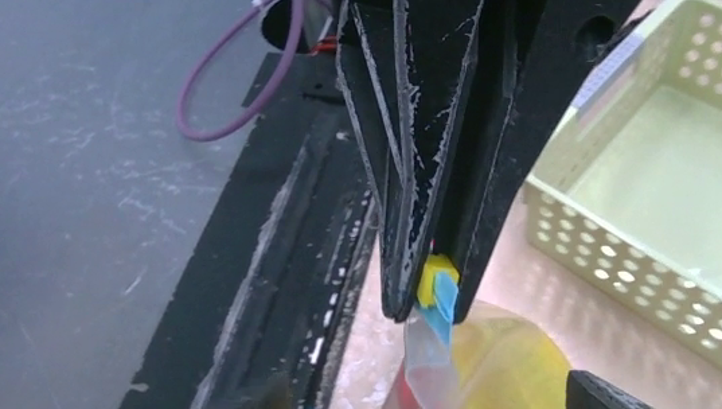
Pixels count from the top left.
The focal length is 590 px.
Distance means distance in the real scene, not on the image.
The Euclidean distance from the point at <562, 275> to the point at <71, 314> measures 33.4 cm.
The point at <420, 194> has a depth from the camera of 12.9 cm.
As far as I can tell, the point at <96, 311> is 41.6 cm from the camera.
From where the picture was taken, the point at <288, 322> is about 39.1 cm away.
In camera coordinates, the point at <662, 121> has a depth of 43.4 cm.
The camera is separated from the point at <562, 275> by 38.0 cm.
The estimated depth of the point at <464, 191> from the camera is 13.2 cm.
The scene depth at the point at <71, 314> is 41.8 cm.
